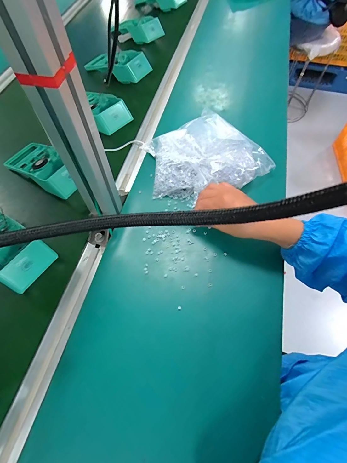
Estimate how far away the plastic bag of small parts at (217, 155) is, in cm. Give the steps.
Endpoints: (152, 197), (252, 141)
Real span ≈ 23.1 cm
Span in the image = √((252 − 152)² + (197 − 141)²) = 115 px
Focal length ≈ 240 px
Distance = focal length × real span / span in the image = 240 × 23.1 / 115 = 48.2 cm
